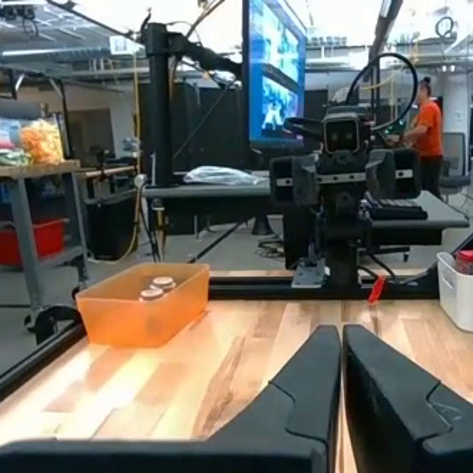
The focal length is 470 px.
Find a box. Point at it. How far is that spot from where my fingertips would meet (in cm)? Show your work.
Where the fingertips would meet: pixel (341, 343), depth: about 11.0 cm
Box: pixel (126, 323), depth: about 61.3 cm
Ahead = object depth - fingertip depth = 61.3 - 11.0 = 50.3 cm
Right of the fingertips: about -23.7 cm
Down from the fingertips: about 6.1 cm
Straight-line distance = sqrt(ahead^2 + right^2 + down^2) = sqrt(50.3^2 + (-23.7)^2 + 6.1^2) = 55.9 cm
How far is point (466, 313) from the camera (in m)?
0.628
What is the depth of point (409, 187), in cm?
58.5
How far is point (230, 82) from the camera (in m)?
1.383
